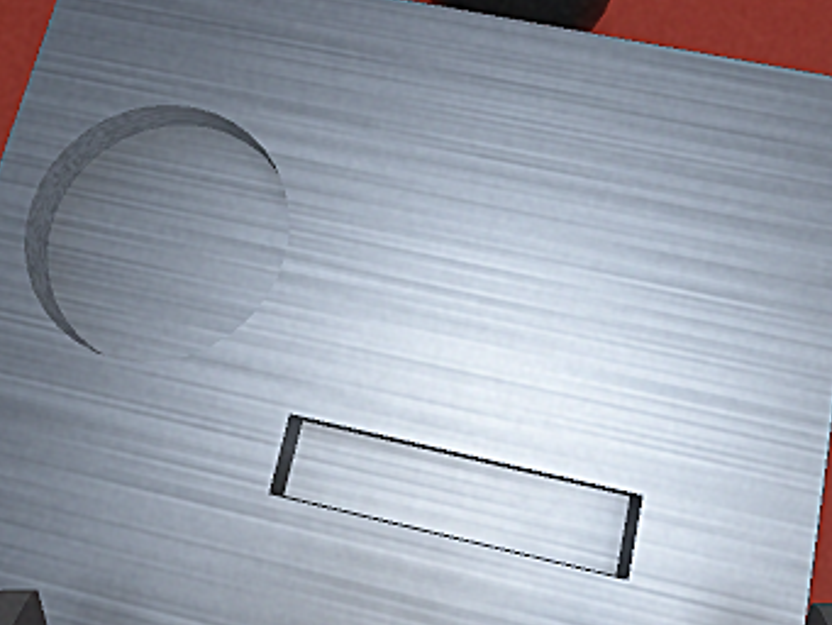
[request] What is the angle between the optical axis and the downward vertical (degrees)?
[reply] 13°.
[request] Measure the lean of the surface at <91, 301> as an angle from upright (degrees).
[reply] 90°.
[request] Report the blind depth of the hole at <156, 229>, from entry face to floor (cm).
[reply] 0.9cm.
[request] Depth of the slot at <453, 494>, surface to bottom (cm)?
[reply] 1.3cm.
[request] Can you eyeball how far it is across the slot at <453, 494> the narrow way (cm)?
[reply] 1.4cm.
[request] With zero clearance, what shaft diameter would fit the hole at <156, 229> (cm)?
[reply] 4.8cm.
